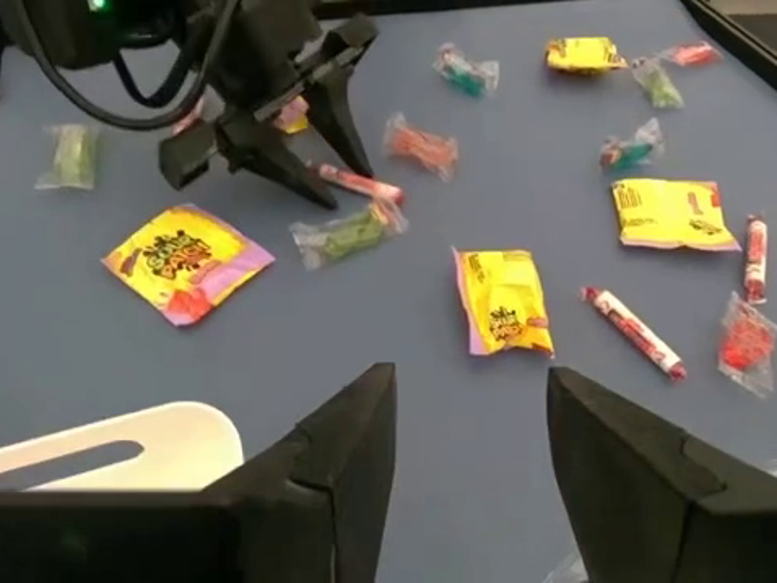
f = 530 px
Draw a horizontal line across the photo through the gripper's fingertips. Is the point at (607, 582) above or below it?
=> below
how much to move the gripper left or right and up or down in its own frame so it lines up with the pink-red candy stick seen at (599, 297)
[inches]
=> 3.9in right / 2.6in down
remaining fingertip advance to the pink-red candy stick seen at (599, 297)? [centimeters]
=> 22.2cm
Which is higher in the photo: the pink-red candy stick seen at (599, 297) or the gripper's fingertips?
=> the pink-red candy stick seen at (599, 297)
